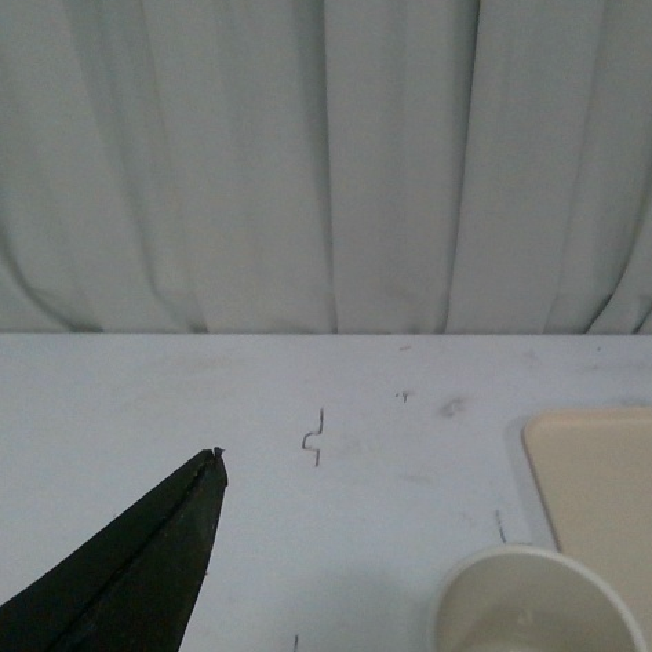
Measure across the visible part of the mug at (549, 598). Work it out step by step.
True size ≈ 8.5 cm
Edges: (440, 598), (619, 598)
Size in pixels = 619 − 440 = 179 px
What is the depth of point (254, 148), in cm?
48.0
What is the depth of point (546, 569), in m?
0.28
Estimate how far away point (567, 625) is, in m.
0.28
